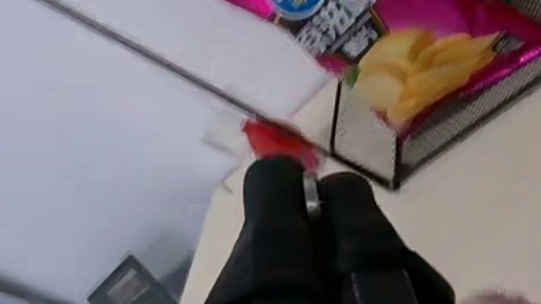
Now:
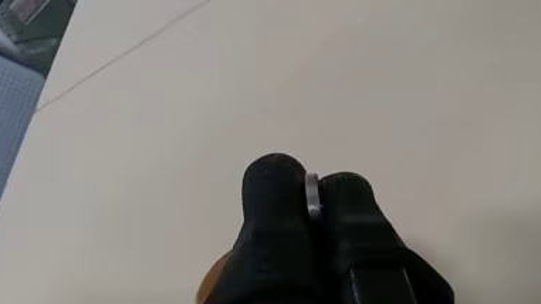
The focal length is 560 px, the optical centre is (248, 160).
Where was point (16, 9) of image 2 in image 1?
[113, 295]
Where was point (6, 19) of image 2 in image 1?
[103, 303]
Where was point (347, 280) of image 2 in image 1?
on the gripper
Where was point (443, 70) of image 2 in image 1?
out of view
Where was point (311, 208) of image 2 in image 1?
on the gripper
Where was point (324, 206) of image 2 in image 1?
on the gripper
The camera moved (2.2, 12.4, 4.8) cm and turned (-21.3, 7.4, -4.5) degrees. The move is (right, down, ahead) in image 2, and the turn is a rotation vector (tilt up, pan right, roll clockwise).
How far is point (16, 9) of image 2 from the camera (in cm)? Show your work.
In image 1: (113, 295)
Lens distortion: small
Without the rotation = (113, 295) rotated by (21.3, -7.4, 4.5) degrees = (33, 71)
Parallax in y = 71 − 9 = 62 px
Pixels from centre = 71 − 160 = -89 px
Depth = (focal length × move down − pixels from centre × move ahead) ÷ parallax = (560 × 12.4 − (-89) × 4.8) ÷ 62 = (6944 − (-427.2)) ÷ 62 = 7371.2 ÷ 62 = 118.9 cm
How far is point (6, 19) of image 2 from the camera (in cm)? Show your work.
In image 1: (103, 303)
Lens distortion: small
Without the rotation = (103, 303) rotated by (21.3, -7.4, 4.5) degrees = (23, 78)
Parallax in y = 78 − 19 = 59 px
Pixels from centre = 78 − 160 = -82 px
Depth = (focal length × move down − pixels from centre × move ahead) ÷ parallax = (560 × 12.4 − (-82) × 4.8) ÷ 59 = (6944 − (-393.6)) ÷ 59 = 7337.6 ÷ 59 = 124.4 cm
